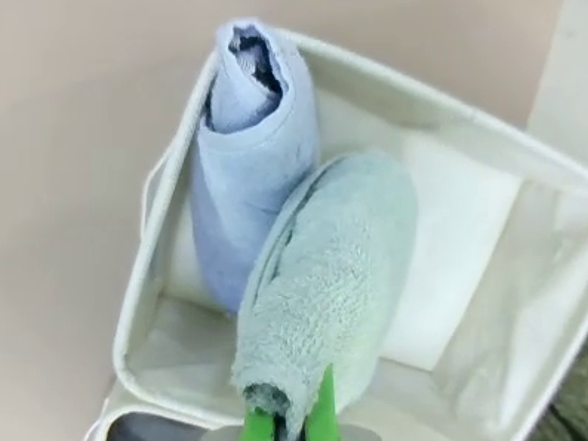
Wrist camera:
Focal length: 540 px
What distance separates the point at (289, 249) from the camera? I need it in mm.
163 millimeters
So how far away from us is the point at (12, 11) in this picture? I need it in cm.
35.5 centimeters
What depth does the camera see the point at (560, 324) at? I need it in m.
0.338 meters
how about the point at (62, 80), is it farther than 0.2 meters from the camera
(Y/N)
Y
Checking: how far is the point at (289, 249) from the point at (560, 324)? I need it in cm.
26.3 centimeters
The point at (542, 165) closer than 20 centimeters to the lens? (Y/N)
N
